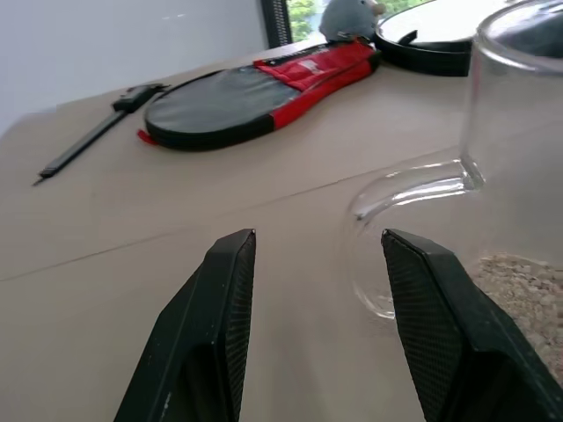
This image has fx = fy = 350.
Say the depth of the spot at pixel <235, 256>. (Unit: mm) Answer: 77 mm
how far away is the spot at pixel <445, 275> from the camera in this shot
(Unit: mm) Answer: 69 mm
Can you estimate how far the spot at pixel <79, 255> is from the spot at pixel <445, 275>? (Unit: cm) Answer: 23.0 cm
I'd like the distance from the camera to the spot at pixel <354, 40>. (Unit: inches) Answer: 16.2 in
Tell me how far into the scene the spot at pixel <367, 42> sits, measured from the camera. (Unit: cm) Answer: 41.0 cm
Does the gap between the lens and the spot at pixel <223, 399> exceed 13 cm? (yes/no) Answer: no
